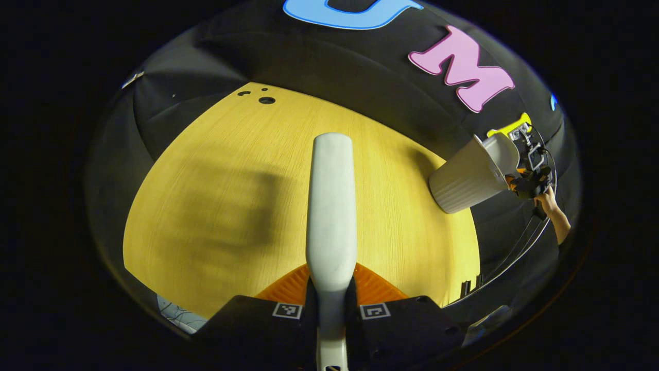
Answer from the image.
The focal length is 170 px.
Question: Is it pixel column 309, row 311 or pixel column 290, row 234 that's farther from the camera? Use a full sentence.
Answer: Of pixel column 309, row 311 and pixel column 290, row 234, the camera is farther from pixel column 290, row 234.

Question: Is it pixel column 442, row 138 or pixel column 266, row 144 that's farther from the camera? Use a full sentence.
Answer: Of pixel column 442, row 138 and pixel column 266, row 144, the camera is farther from pixel column 442, row 138.

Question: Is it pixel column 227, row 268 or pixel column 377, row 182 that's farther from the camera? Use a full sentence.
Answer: Of pixel column 227, row 268 and pixel column 377, row 182, the camera is farther from pixel column 377, row 182.

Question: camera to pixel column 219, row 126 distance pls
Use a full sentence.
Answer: The distance from the camera to pixel column 219, row 126 is 318 millimetres.

